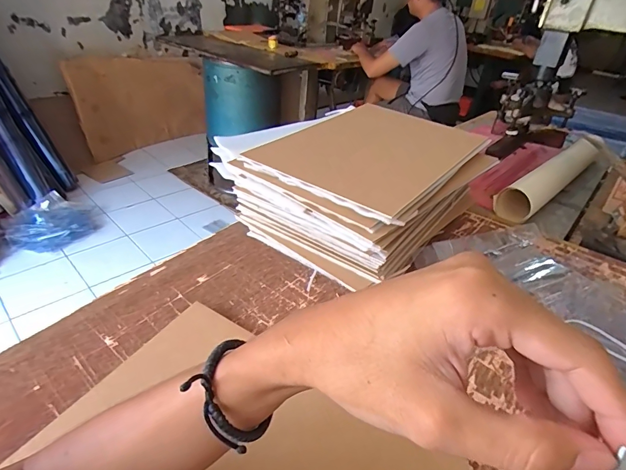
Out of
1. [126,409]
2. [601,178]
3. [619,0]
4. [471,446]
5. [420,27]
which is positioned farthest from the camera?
[420,27]

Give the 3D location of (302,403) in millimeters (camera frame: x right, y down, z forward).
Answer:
(-10, 158, 356)

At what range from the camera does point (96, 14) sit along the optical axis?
230.6 cm

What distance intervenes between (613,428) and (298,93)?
232.1 centimetres

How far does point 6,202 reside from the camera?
6.272 feet

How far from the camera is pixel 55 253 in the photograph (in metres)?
1.816

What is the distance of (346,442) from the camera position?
13.77 inches

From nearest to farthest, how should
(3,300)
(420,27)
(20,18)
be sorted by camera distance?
(3,300), (420,27), (20,18)

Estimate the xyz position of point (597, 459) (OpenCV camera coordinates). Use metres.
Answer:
(0.095, 0.075, 0.128)

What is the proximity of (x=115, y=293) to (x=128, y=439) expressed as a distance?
313mm

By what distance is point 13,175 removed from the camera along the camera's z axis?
194.0 centimetres

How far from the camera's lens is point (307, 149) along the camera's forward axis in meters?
0.610

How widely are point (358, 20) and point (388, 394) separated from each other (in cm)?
256.5

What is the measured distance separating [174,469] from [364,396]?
5.91 inches

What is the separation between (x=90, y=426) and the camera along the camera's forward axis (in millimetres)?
247

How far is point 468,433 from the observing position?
13.1cm

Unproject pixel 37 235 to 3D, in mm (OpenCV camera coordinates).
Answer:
(-1313, 1, 1814)

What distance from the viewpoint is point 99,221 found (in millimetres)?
2032

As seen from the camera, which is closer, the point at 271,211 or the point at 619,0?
the point at 271,211

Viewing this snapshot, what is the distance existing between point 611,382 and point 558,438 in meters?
0.025

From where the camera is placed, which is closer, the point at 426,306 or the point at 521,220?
the point at 426,306

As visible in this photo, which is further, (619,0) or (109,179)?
(109,179)

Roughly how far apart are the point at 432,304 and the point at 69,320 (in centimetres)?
47.5
